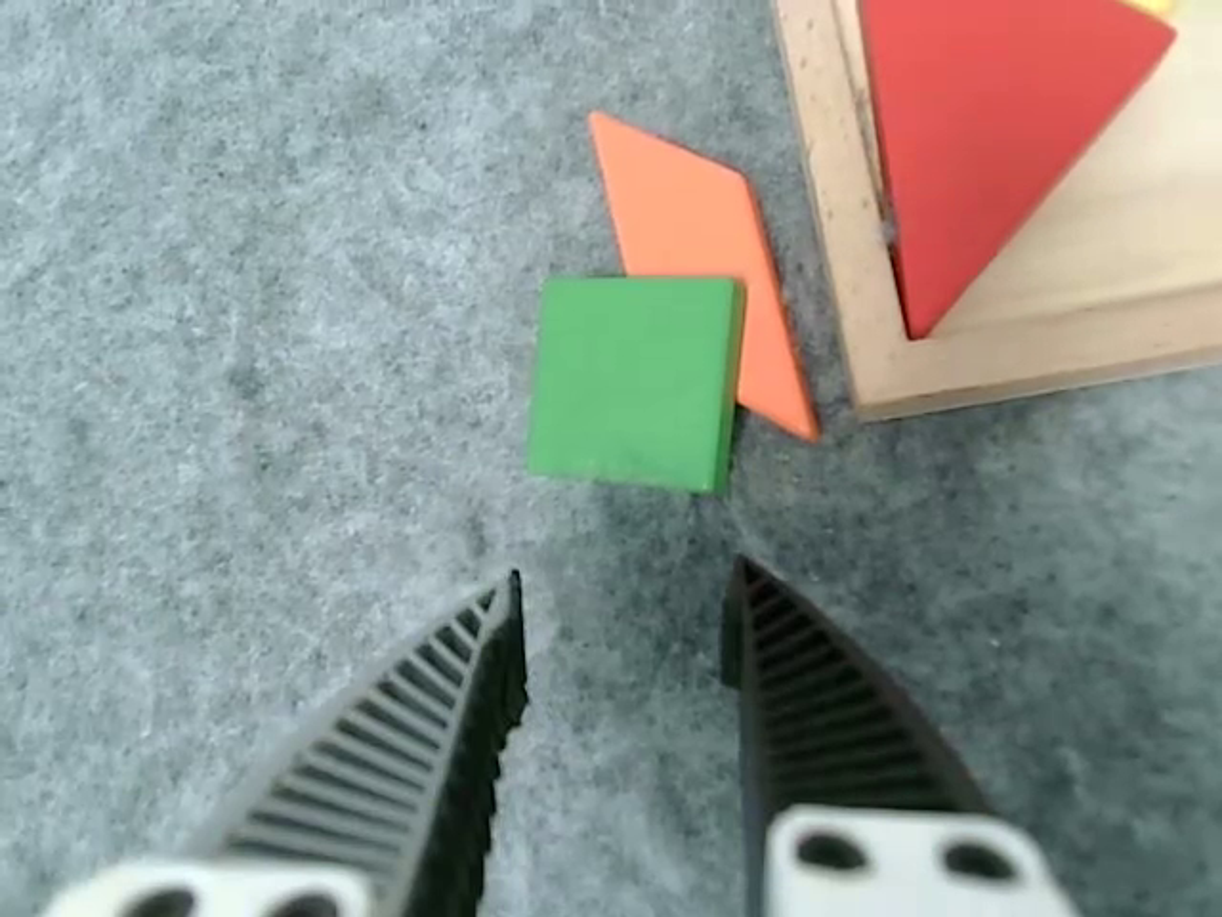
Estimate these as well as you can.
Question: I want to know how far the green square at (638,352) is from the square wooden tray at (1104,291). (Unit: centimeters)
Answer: 7.4 centimeters.

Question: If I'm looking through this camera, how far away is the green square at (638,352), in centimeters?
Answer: 14.4 centimeters.

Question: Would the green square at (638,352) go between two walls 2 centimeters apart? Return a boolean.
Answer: False

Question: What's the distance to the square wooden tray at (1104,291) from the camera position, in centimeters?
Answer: 13.6 centimeters.

